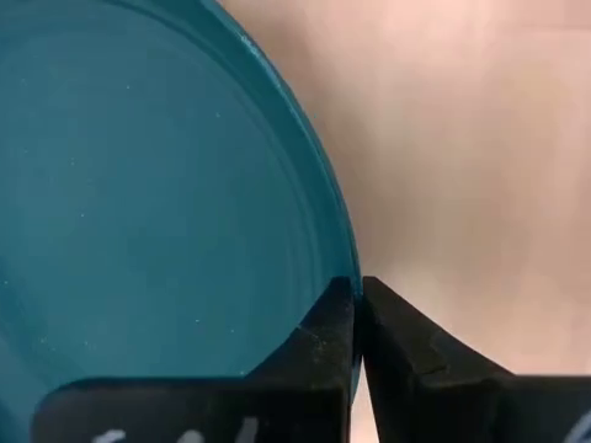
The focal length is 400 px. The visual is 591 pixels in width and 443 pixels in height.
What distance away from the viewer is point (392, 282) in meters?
0.126

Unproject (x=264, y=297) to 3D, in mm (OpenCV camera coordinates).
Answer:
(-10, 24, 131)

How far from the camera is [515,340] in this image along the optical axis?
118mm

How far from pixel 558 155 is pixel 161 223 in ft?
0.396

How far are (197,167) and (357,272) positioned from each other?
6.0cm

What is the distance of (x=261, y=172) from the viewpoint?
4.70 inches

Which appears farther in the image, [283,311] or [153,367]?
[153,367]

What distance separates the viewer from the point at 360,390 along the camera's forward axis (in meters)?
0.142

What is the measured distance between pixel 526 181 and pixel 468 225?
2.0cm

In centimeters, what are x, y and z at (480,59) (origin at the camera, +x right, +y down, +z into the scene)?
(4.9, -4.3, 10.2)

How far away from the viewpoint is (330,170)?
0.101m

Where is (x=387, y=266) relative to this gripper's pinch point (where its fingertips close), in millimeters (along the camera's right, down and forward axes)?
(11, -5, 17)

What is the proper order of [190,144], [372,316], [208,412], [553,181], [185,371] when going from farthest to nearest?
[185,371] > [190,144] > [553,181] > [372,316] > [208,412]

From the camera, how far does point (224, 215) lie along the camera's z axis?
128 millimetres

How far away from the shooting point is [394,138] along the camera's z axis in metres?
0.115

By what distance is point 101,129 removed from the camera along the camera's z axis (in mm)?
134

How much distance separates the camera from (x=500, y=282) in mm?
115

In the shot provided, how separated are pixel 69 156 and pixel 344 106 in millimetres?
95

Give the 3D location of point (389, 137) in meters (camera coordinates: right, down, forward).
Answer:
(0.028, -0.025, 0.115)

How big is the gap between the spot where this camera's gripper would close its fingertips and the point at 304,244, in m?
0.023

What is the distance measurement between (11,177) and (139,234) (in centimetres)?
5.5

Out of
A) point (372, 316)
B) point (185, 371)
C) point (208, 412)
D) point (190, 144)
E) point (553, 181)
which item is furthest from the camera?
point (185, 371)

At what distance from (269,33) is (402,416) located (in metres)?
0.107

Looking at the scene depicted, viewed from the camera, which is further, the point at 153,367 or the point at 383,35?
the point at 153,367

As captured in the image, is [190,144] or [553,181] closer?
[553,181]

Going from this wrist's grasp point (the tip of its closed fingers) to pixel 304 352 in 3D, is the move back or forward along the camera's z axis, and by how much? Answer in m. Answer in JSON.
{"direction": "back", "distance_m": 0.043}

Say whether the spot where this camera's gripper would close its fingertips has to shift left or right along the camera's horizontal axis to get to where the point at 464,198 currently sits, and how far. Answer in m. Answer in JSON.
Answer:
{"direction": "right", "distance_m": 0.031}
